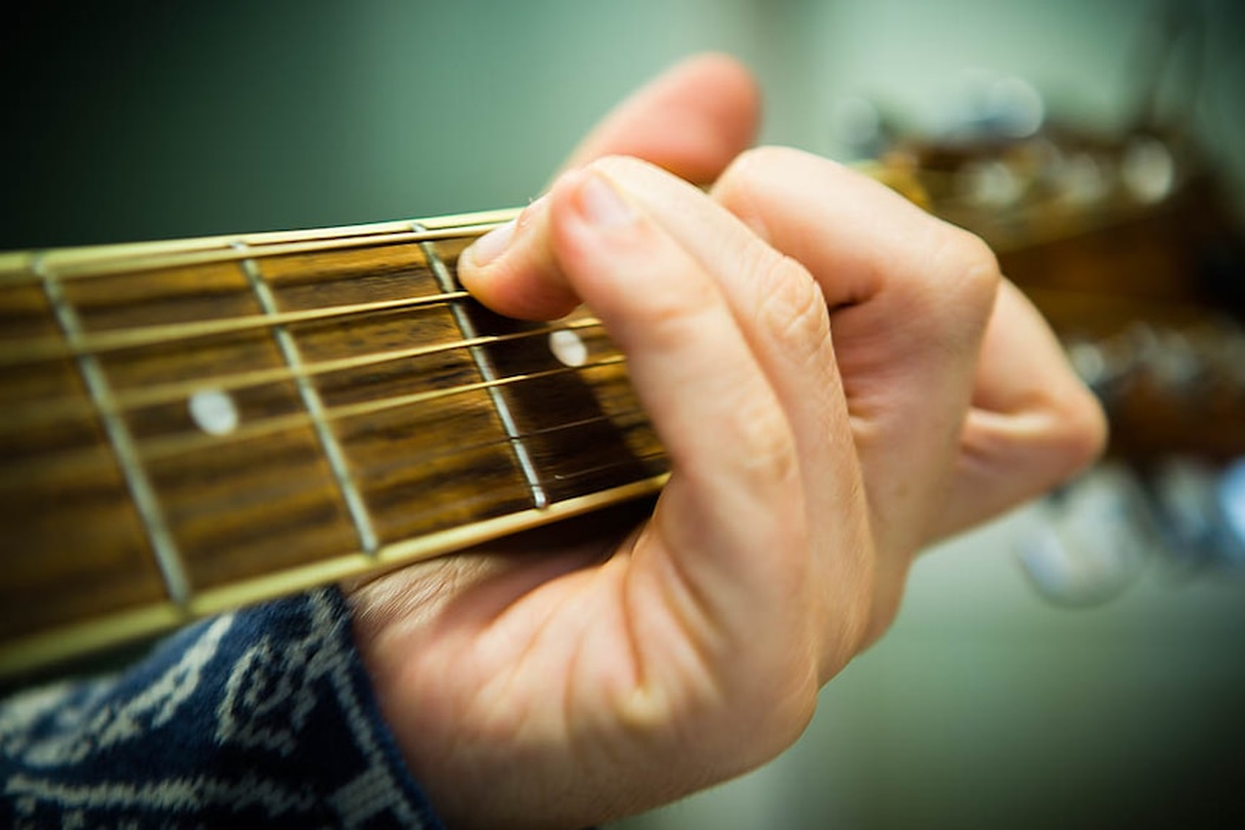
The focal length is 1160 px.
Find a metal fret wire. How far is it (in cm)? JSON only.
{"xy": [122, 448], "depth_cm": 15.6}
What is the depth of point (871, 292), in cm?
22.2
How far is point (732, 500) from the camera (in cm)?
17.3
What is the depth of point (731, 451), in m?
0.173
